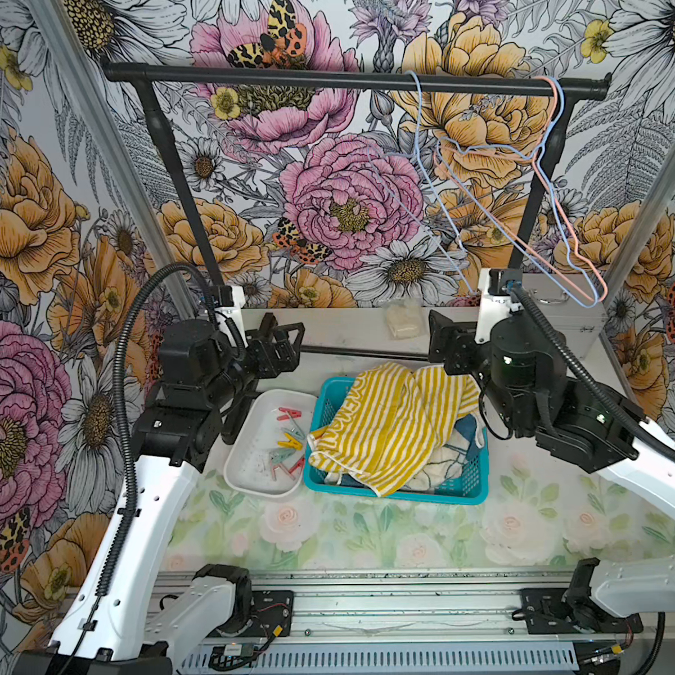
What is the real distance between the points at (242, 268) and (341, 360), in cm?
37.3
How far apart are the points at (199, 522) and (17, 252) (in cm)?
57.5
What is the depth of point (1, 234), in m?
0.642
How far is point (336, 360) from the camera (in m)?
1.124
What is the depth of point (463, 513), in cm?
87.1
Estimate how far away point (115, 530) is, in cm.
42.3
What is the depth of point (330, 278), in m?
1.191
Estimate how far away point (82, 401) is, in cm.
82.1
